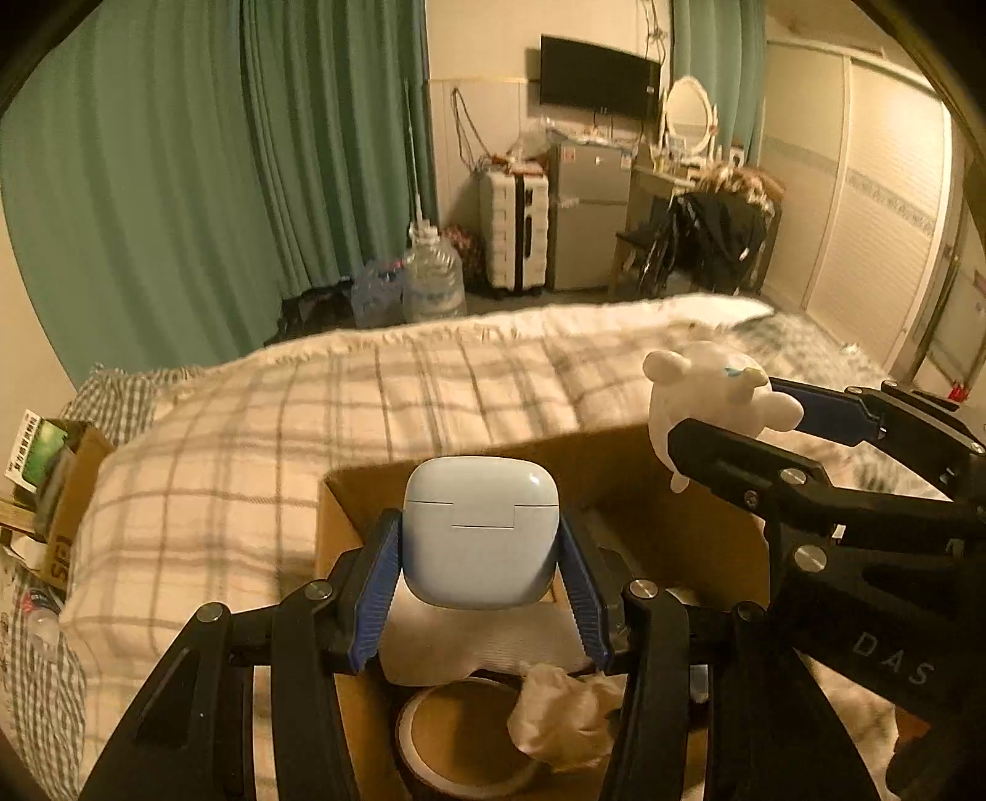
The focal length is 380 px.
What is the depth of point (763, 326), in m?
0.339
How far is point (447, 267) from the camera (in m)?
1.458
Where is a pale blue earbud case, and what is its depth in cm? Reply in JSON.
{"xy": [479, 533], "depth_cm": 10.5}
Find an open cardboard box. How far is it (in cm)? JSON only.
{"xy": [617, 456], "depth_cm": 21.6}
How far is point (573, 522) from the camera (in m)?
0.105
